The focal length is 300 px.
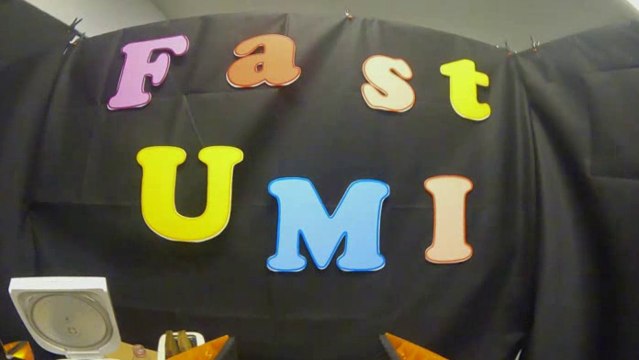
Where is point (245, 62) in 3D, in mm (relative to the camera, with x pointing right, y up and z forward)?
(-226, 428, 855)

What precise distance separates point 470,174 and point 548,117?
46.0 cm

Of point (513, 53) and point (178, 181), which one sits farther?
point (513, 53)

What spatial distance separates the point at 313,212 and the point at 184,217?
1.205 ft

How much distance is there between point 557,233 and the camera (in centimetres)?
75.1

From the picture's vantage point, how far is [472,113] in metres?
0.935

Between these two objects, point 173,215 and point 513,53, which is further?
point 513,53

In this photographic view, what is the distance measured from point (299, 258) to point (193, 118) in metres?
0.559

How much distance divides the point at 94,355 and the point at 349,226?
0.793 metres

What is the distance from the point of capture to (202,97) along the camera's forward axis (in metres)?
0.817

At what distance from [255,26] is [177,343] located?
1.105 meters

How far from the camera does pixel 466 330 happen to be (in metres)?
0.801

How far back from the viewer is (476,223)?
85.9 centimetres

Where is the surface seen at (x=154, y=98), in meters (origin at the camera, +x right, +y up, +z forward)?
(-0.501, 0.304, 0.788)

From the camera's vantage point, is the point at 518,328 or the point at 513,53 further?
the point at 513,53

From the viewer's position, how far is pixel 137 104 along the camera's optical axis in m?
0.769

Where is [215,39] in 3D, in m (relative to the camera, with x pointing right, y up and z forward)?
(-0.336, 0.546, 0.849)

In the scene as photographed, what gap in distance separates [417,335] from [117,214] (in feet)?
3.397

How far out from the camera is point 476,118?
93.3 centimetres

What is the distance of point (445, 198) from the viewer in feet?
2.816

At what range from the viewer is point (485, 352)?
77.4 cm
